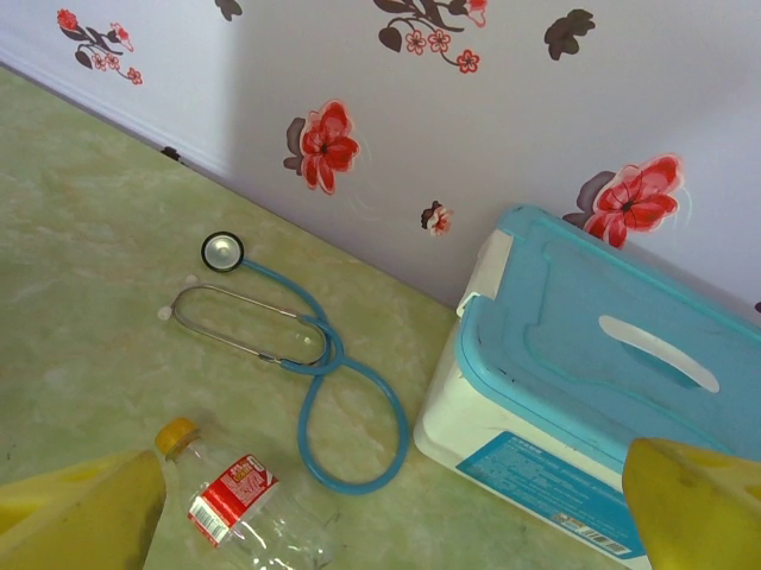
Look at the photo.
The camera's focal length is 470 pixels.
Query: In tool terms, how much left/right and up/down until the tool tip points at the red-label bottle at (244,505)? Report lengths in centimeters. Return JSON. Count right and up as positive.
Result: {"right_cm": -10.0, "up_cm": -20.3}
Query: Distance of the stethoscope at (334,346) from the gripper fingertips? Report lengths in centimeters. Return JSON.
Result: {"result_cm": 41.6}
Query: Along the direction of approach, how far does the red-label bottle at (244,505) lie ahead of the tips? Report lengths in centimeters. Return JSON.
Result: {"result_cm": 15.9}
